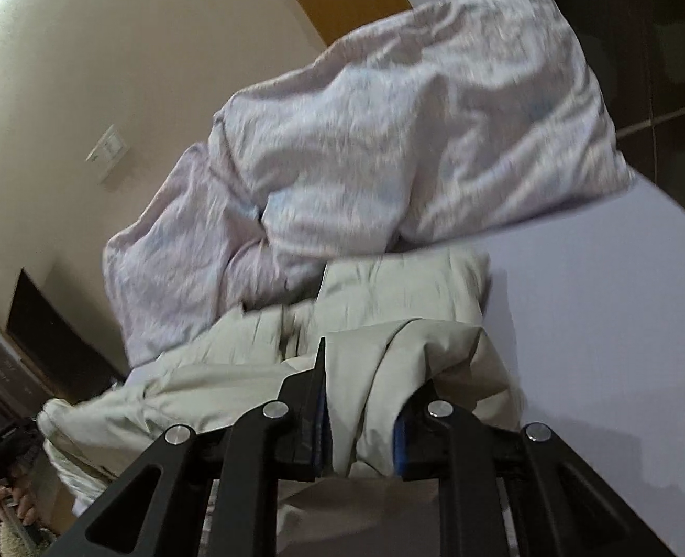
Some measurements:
Looking through the camera, the sheet at (620, 325) is about 223 millimeters away.
The camera sees the point at (240, 162) at a depth of 523 millimeters.
The depth at the point at (333, 50) is 394 millimeters.
